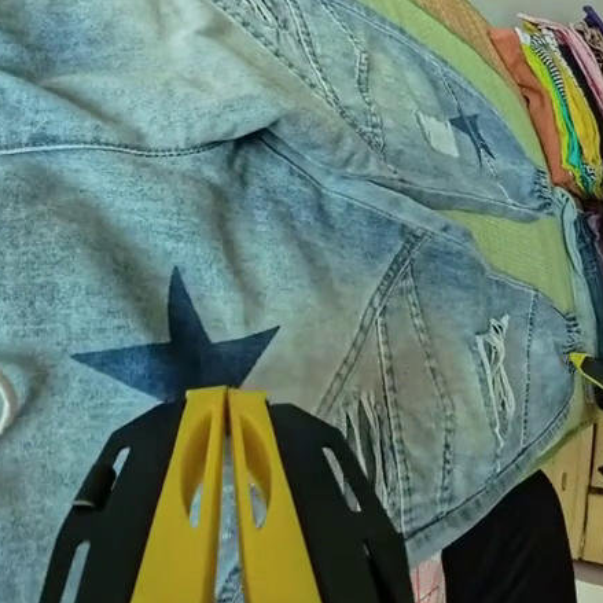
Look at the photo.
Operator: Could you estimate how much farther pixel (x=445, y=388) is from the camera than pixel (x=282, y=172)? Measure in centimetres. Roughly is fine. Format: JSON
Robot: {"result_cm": 8}
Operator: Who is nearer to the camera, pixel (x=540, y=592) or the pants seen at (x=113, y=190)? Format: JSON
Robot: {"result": "pants seen at (x=113, y=190)"}
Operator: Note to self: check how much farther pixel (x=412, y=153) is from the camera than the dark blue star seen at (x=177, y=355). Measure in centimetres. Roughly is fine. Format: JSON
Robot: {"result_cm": 25}
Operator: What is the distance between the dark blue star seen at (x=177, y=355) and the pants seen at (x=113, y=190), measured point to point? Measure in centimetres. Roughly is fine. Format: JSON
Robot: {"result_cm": 13}
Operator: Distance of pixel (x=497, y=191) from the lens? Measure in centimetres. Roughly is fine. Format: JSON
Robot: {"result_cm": 71}
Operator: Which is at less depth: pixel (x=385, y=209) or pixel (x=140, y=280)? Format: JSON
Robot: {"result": "pixel (x=140, y=280)"}
